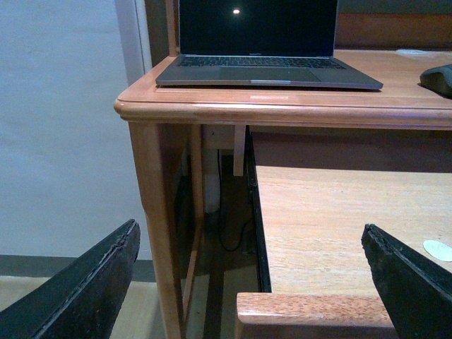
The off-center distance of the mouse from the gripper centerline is 27.0cm to the right.
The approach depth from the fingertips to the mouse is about 30.2cm.
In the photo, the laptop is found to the right of the gripper.
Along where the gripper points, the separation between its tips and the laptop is 38.7cm.
